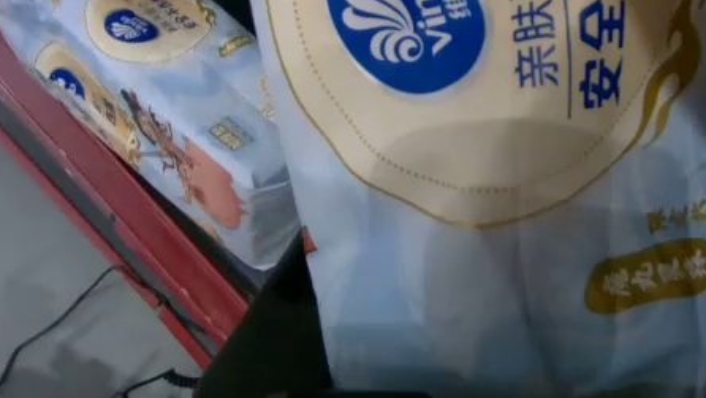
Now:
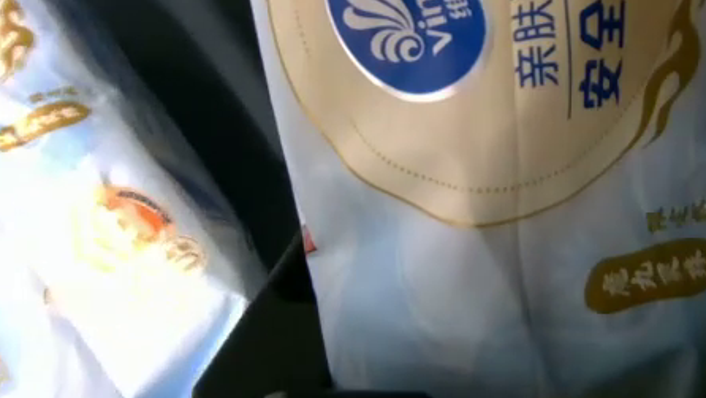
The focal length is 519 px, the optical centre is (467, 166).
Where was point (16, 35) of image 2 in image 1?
[199, 13]
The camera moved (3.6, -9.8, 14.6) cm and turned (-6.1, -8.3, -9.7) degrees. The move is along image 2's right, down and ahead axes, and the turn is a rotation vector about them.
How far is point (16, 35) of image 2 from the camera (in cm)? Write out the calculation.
Match in image 1: (199, 13)
Lens distortion: small
With the camera's turn undone = (199, 13) rotated by (6.1, 8.3, 9.7) degrees = (312, -75)
Shift in x = 312 - 16 = 296 px
Pixels from centre = 312 - 467 = -155 px
Depth = (focal length * move right - pixels from centre * move ahead) / shift = (519 * 3.6 - (-155) * 14.6) / 296 = (1868.4 - (-2263)) / 296 = 4131.4 / 296 = 14.0 cm
